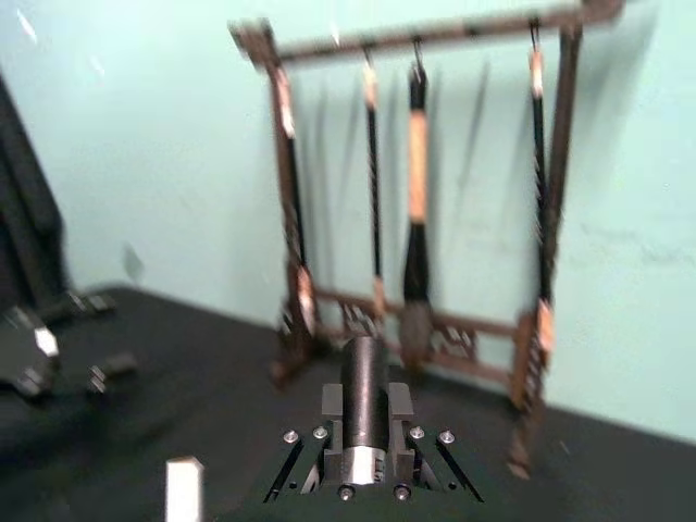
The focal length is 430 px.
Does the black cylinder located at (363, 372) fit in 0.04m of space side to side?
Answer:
Yes.
